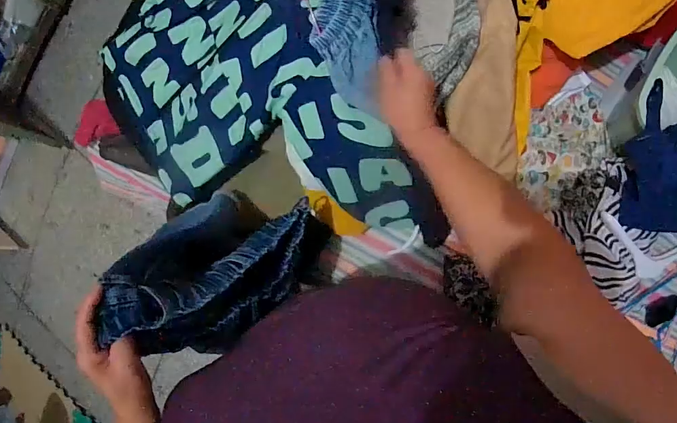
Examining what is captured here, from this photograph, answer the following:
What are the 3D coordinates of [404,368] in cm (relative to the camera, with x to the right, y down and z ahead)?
(4.8, 12.2, 30.5)

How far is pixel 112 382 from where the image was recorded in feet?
1.072

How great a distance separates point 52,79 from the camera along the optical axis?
1684mm

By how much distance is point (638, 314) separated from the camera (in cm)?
75.1

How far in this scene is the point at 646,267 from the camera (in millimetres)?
720

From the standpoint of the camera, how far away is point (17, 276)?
4.872ft

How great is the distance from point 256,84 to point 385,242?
38.3 cm

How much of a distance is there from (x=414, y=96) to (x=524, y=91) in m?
0.321

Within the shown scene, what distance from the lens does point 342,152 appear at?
25.51 inches

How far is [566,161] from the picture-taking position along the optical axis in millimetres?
733

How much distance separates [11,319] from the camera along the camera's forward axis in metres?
1.433

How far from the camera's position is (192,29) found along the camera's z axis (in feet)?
2.438

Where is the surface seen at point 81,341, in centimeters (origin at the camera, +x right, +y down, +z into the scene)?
(-24.1, 12.9, 32.7)

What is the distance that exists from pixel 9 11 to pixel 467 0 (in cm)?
192.4

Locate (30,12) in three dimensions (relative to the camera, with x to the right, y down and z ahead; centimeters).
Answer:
(-150.3, -85.7, 141.5)
